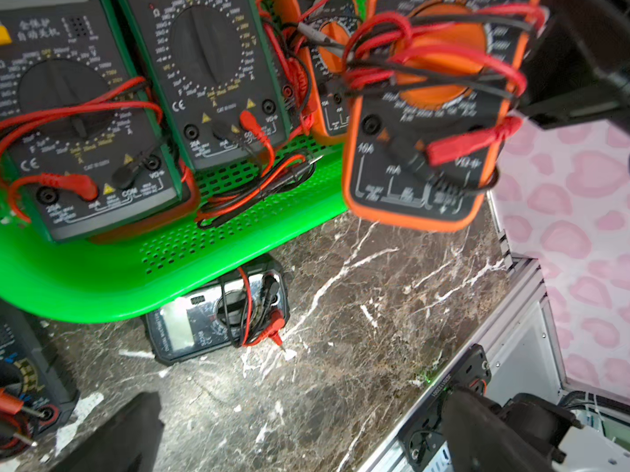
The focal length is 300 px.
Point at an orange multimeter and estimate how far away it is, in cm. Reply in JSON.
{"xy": [397, 190], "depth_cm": 15.9}
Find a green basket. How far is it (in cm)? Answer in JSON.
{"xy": [76, 281], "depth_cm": 16.9}
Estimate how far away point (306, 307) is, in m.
0.340
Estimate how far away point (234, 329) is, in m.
0.261
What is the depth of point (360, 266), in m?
0.375
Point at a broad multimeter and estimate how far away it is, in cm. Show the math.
Location: (192, 14)
Opposite edges: (151, 76), (262, 29)
Size in the image = √((262 - 151)² + (76 - 29)²) = 121 px
Real size ≈ 7.7 cm
Depth = focal length · real size / size in the image = 300 · 7.7 / 121 = 19.1 cm
